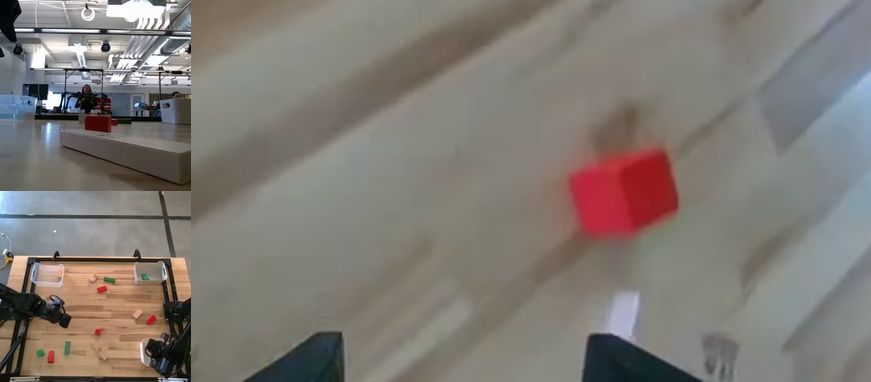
<question>the camera and the red cube @ column 624, row 192 less than 60 centimetres apart?</question>
<answer>Yes</answer>
<question>the camera and point column 338, row 315 less than 15 centimetres apart?</question>
<answer>No</answer>
<question>the camera and point column 725, row 108 less than 25 centimetres apart?</question>
<answer>No</answer>
<question>the camera and point column 571, row 95 less than 60 centimetres apart?</question>
<answer>Yes</answer>
